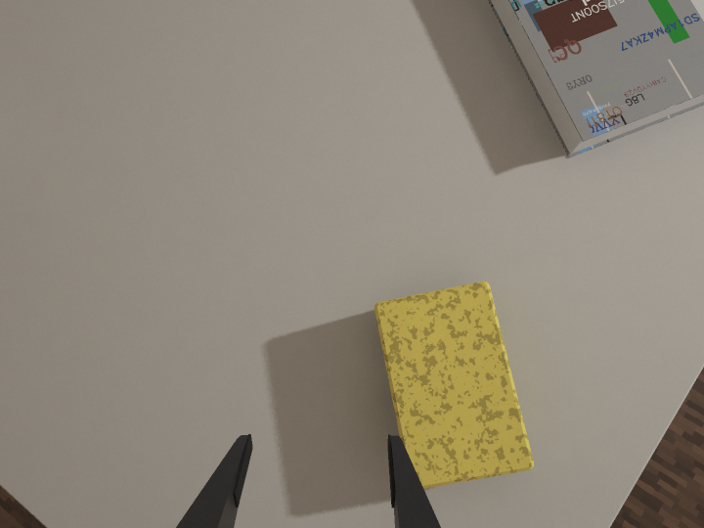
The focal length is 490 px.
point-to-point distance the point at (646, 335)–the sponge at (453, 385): 13.2 cm
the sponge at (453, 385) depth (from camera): 27.3 cm
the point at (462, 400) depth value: 27.1 cm
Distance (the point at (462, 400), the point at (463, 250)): 10.1 cm
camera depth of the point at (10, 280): 35.2 cm
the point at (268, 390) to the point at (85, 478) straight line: 13.4 cm
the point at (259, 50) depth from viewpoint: 36.8 cm
